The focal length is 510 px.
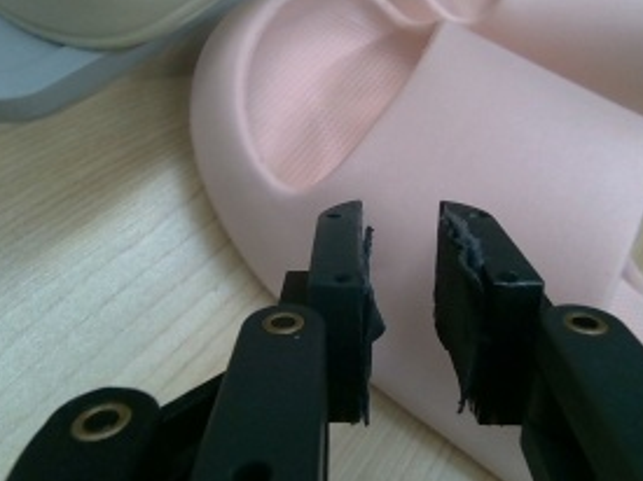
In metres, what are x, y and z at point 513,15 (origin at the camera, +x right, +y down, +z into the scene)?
(0.070, -0.082, 0.180)

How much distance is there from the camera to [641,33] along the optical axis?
0.576 ft

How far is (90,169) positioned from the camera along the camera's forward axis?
162mm

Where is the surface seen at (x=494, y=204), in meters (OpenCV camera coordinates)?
(0.044, -0.009, 0.126)

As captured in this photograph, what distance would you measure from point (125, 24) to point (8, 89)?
38mm

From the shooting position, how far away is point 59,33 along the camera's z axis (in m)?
0.156

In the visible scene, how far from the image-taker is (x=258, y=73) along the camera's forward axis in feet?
0.502

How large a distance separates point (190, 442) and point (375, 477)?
0.106 meters

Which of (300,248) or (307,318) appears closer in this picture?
(307,318)

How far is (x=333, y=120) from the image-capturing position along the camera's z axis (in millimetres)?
171

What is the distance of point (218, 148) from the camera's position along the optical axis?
0.149 meters

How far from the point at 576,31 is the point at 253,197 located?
134 mm

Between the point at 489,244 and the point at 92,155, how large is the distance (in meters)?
0.131

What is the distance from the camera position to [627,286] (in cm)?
20.0

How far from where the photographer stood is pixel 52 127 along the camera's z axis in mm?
163

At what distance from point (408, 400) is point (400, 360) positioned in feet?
0.086

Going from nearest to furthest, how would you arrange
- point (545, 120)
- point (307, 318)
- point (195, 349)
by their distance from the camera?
point (307, 318) → point (545, 120) → point (195, 349)

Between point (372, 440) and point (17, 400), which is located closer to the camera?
point (17, 400)

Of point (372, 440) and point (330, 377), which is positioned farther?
point (372, 440)

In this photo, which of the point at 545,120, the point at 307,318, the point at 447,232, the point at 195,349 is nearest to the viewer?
the point at 307,318

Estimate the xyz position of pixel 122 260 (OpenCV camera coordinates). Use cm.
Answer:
(-5.9, 0.6, 15.6)

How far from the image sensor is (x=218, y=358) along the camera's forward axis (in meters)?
0.154

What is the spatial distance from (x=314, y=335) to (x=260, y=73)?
108 mm
